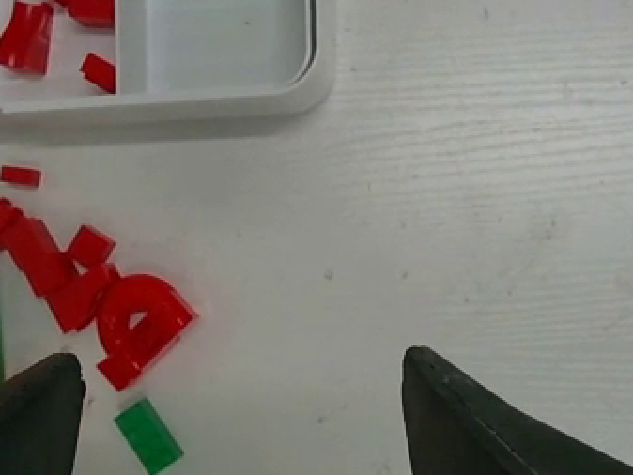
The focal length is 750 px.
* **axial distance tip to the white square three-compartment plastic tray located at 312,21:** 18cm
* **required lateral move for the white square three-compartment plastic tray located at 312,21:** Right
